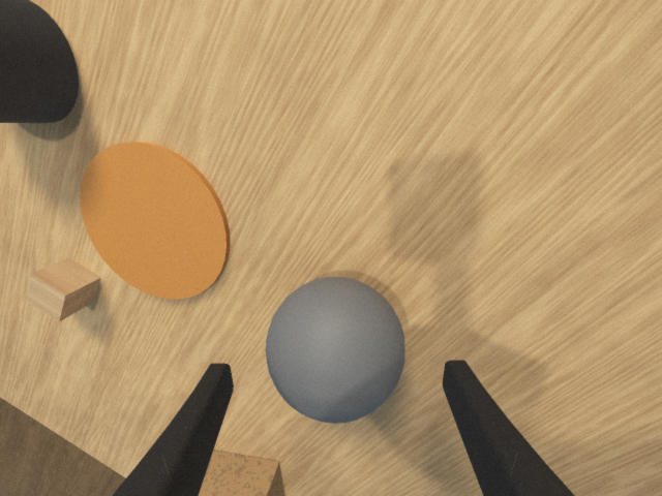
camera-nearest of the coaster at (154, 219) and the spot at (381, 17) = the spot at (381, 17)
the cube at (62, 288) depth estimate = 18.4 cm
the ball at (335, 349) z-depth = 11.4 cm
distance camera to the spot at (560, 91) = 11.8 cm
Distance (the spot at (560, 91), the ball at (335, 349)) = 12.8 cm
